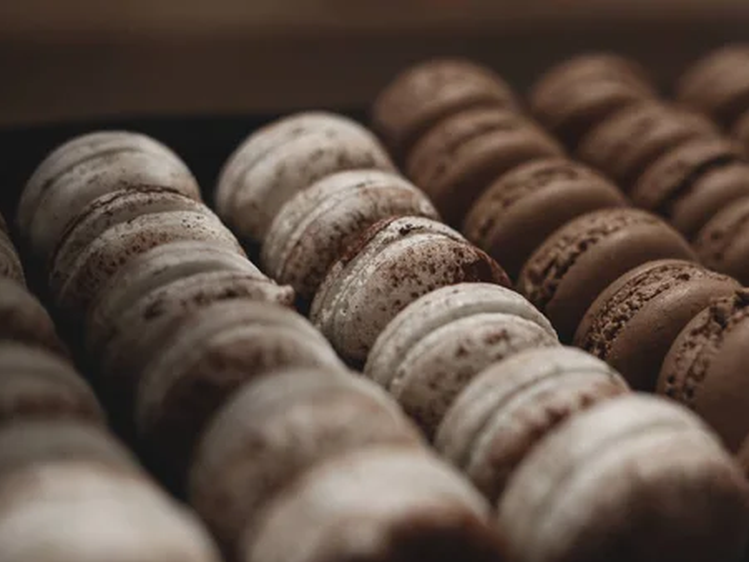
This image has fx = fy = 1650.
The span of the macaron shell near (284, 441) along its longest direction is 4.0 centimetres.
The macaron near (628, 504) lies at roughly 29.9 centimetres from the camera.
